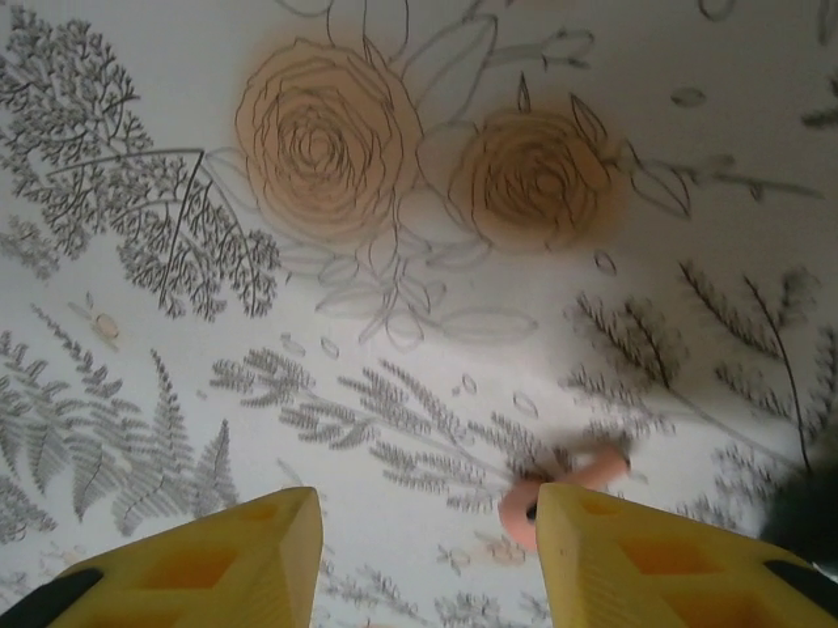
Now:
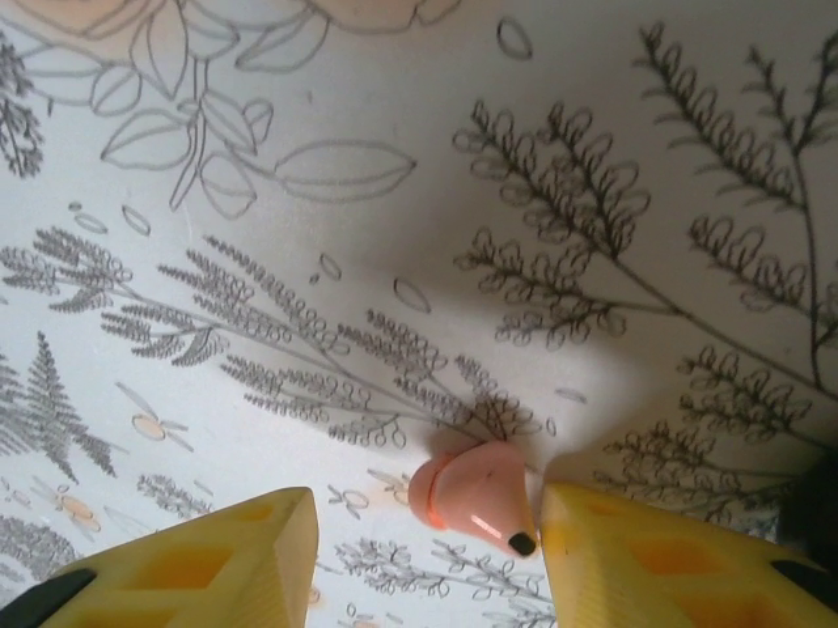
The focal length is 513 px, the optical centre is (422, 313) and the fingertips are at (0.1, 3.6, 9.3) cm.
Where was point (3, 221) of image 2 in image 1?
[226, 343]
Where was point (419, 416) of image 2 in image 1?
[519, 490]
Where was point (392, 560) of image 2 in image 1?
[483, 612]
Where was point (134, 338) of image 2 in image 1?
[303, 427]
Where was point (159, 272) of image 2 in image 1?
[337, 382]
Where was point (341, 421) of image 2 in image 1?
[458, 494]
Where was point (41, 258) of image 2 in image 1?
[246, 368]
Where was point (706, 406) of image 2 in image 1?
[733, 484]
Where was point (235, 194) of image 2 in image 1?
[408, 335]
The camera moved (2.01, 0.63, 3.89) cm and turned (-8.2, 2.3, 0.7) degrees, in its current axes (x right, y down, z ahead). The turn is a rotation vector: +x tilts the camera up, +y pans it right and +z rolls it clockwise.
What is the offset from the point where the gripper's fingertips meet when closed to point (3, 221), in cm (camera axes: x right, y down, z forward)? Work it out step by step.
In image 1: (226, 343)
Lens distortion: small
With the camera's turn undone = (226, 343) rotated by (8.2, -2.3, -0.7) degrees = (202, 272)
Disparity in x = 202 - 3 = 199 px
Pixels from centre = 202 - 422 = -220 px
Depth = (focal length × move right - pixels from centre × move ahead) / disparity = (513 × 2.01 - (-220) × 3.89) / 199 = (1031.13 - (-855.8)) / 199 = 1886.93 / 199 = 9.5 cm
Right of the camera = (x - centre x) × depth / focal length = (3 - 422) × 9.5 / 513 = -7.8 cm
Down from the camera = (y - centre y) × depth / focal length = (221 - 313) × 9.5 / 513 = -1.7 cm
From the fingertips = (right, down, depth) - fingertips = (-7.8, -1.7, 9.5) - (0.1, 3.6, 9.3) = (-7.9, -5.3, 0.2) cm
Between the fingers? no
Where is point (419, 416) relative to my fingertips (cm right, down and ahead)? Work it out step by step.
In image 1: (519, 490)
Lens distortion: small
With the camera's turn undone = (519, 490) rotated by (8.2, -2.3, -0.7) degrees = (496, 409)
Disparity in x = 496 - 419 = 77 px
Pixels from centre = 496 - 422 = 74 px
Depth = (focal length × move right - pixels from centre × move ahead) / disparity = (513 × 2.01 - 74 × 3.89) / 77 = (1031.13 - 287.86) / 77 = 743.27 / 77 = 9.7 cm
Right of the camera = (x - centre x) × depth / focal length = (419 - 422) × 9.7 / 513 = -0.1 cm
Down from the camera = (y - centre y) × depth / focal length = (416 - 313) × 9.7 / 513 = 1.9 cm
From the fingertips = (right, down, depth) - fingertips = (-0.1, 1.9, 9.7) - (0.1, 3.6, 9.3) = (-0.2, -1.7, 0.4) cm
Between the fingers? maybe
